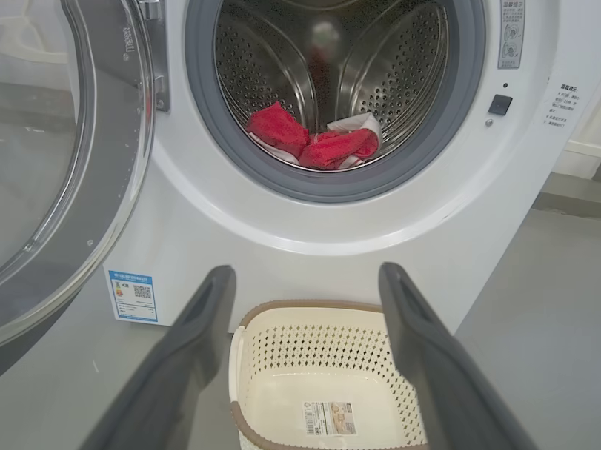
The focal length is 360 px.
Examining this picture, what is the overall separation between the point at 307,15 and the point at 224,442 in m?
0.713

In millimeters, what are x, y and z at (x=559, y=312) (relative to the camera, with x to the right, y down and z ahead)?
(607, 207, 846)

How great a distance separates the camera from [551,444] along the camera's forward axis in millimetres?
576

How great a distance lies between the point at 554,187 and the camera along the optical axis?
4.319 ft

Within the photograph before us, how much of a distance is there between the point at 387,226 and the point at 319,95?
352 mm

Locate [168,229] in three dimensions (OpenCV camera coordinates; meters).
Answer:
(-0.188, 0.006, 0.519)

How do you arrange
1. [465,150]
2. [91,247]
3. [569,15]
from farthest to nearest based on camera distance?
[465,150] → [569,15] → [91,247]

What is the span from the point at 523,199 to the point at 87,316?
0.743 m

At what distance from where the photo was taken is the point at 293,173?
0.509 metres

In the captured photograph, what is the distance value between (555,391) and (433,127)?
1.885 ft

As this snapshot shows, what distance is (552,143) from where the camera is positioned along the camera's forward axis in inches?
16.84

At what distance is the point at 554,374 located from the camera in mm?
697

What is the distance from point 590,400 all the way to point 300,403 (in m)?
0.543

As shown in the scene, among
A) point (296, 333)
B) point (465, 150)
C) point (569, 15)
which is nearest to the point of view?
point (569, 15)

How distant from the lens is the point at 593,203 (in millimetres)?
1257

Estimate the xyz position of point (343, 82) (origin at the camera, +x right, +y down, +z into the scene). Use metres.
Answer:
(0.084, -0.281, 0.708)

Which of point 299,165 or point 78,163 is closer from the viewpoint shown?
point 78,163

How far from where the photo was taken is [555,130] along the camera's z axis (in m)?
0.419

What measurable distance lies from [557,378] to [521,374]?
7.6cm

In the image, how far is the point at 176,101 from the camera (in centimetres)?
43.0

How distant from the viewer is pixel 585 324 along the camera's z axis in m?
0.820

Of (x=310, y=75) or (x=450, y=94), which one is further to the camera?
(x=310, y=75)

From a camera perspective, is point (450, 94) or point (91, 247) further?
point (450, 94)
